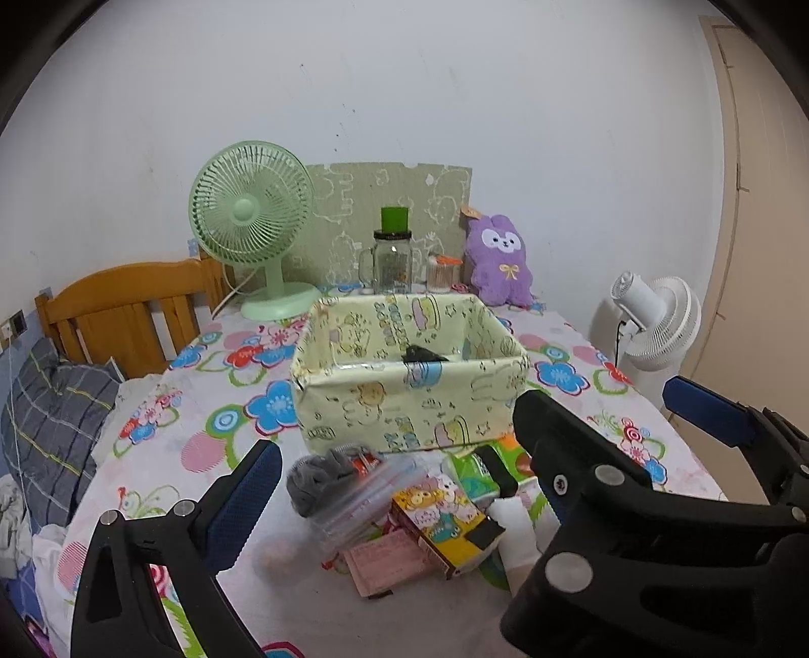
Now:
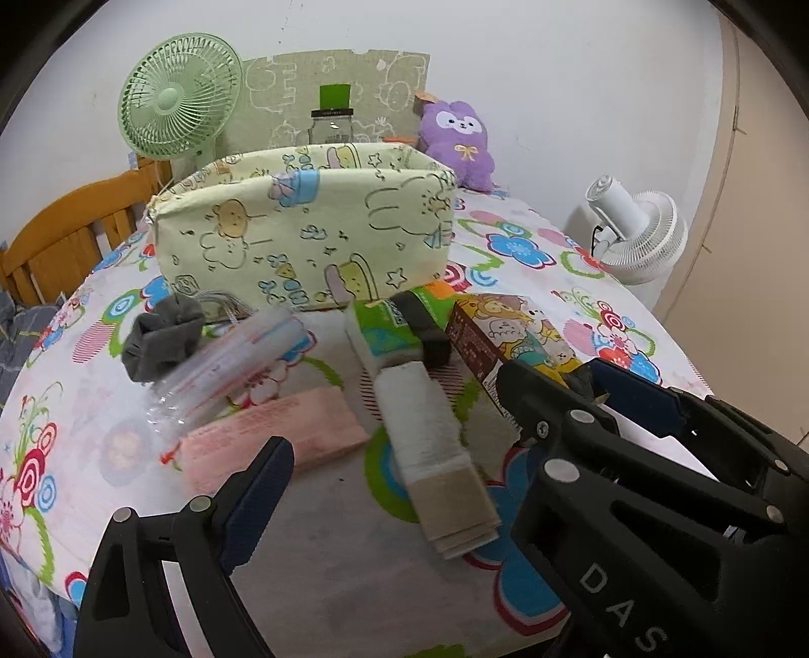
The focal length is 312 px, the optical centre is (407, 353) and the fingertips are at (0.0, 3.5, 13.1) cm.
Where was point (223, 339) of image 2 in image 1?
[368, 481]
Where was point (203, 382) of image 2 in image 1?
[357, 514]
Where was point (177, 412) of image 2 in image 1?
[337, 534]
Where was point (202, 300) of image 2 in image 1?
[345, 451]
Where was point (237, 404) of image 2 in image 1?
[379, 525]
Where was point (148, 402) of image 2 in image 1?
[313, 527]
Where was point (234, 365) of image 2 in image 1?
[379, 500]
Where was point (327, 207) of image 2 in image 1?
[444, 388]
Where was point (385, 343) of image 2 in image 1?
[476, 489]
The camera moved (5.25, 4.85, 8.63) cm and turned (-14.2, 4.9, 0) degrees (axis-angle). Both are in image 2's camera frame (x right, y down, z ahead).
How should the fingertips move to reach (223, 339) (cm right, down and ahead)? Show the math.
Same point in image 1: (368, 481)
Lens distortion: too large to triangulate
Depth ≈ 15.3 cm
Right of the camera ≈ -10.4 cm
Down from the camera ≈ -0.8 cm
Offset = (right, down, depth) - fingertips = (-10.4, -0.8, 15.3) - (0.0, 3.5, 13.1) = (-10.4, -4.3, 2.2) cm
If I closed now, would that point be between the fingertips? no
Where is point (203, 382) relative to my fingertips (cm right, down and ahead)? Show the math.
Same point in image 1: (357, 514)
Lens distortion: too large to triangulate
Depth ≈ 13.3 cm
Right of the camera ≈ -10.4 cm
Down from the camera ≈ 1.5 cm
Offset = (right, down, depth) - fingertips = (-10.4, 1.5, 13.3) - (0.0, 3.5, 13.1) = (-10.4, -2.0, 0.2) cm
If I closed now, would that point be between the fingertips? no
